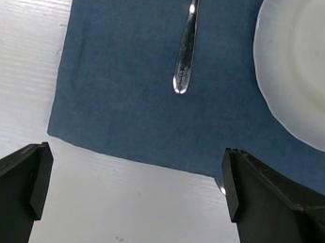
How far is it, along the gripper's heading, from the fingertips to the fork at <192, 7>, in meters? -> 0.206 meters
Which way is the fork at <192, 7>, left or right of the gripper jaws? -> right
